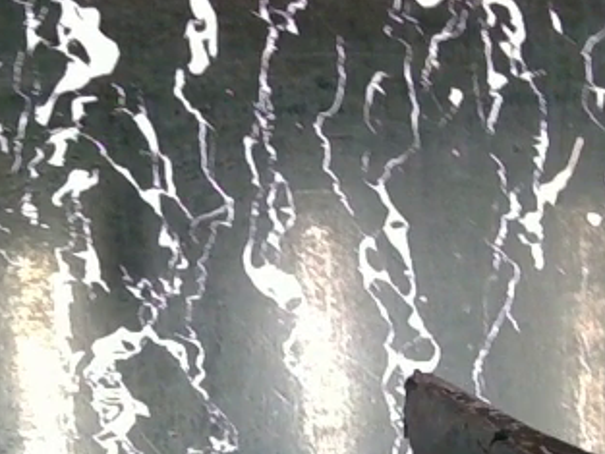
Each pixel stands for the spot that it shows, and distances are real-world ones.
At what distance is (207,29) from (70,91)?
69 millimetres

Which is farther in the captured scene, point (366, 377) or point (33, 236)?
point (366, 377)

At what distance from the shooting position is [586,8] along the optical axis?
386mm

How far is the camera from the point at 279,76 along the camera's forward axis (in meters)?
0.357

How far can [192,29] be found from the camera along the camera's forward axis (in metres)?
0.348

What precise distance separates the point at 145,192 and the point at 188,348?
7.6 cm

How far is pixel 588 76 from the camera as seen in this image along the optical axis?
0.386m

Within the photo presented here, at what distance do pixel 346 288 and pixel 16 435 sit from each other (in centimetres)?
17.1

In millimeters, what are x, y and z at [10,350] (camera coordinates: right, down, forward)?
(-135, 57, 333)

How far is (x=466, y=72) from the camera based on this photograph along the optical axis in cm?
37.4

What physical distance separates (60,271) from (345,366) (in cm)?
14.2

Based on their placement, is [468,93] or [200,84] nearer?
[200,84]

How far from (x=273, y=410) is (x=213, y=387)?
0.102 feet

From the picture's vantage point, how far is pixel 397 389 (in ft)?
1.215

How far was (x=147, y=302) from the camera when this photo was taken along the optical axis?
1.134 ft

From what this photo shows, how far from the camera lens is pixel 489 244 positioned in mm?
378

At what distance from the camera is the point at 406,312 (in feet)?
1.216

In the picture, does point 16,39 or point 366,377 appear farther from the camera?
point 366,377

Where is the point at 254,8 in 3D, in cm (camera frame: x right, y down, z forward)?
(-2.3, -10.0, 35.4)

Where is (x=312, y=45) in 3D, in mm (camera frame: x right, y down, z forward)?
(3, -84, 359)

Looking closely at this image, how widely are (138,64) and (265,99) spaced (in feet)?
0.199
